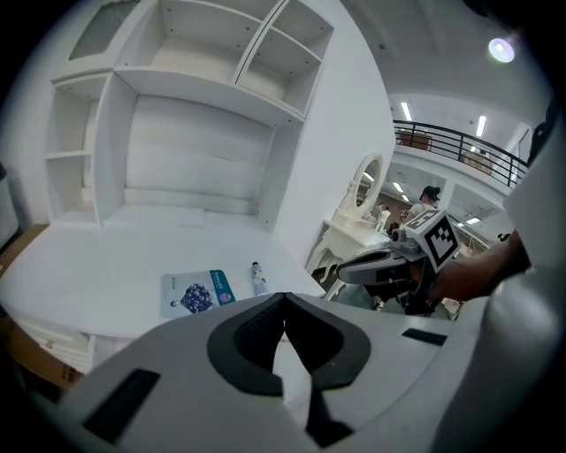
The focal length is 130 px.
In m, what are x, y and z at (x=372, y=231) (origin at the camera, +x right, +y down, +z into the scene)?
(1.115, 0.048, 1.466)

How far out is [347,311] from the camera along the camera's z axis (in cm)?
6.9

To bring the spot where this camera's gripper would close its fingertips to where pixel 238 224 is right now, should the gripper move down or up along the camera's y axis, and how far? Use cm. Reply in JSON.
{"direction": "up", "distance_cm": 6.9}

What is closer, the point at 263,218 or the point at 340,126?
the point at 263,218

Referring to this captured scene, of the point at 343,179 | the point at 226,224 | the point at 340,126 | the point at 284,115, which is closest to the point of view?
the point at 284,115

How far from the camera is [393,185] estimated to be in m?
4.001

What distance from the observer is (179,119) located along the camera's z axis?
397 mm

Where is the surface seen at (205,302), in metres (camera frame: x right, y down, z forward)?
(-0.154, 0.151, 0.229)

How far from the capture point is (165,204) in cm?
51.8

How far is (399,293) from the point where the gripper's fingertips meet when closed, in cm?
19.1

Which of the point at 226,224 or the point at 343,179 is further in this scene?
the point at 343,179

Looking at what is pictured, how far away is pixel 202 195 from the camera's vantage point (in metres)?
0.599

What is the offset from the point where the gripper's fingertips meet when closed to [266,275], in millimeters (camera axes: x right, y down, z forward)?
(-52, 85, 260)

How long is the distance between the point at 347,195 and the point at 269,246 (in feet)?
3.473

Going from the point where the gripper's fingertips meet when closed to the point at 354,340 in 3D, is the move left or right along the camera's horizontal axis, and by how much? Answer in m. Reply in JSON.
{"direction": "right", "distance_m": 0.024}

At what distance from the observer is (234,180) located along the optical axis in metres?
0.656

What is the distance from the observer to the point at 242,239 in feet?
1.668

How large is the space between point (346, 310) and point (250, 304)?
6.2 centimetres

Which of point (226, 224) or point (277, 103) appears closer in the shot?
point (277, 103)

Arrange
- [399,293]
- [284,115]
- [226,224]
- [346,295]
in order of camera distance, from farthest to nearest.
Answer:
[346,295] > [226,224] > [284,115] > [399,293]

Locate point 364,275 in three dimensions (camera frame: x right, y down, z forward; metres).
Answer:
(0.120, 0.070, 0.171)

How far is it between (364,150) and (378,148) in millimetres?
306

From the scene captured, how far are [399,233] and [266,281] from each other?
0.323 metres

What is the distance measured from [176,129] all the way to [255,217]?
59.3 centimetres

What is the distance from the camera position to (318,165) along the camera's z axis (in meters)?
0.894

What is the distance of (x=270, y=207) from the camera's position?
0.659 m

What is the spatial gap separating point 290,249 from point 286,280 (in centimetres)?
79.6
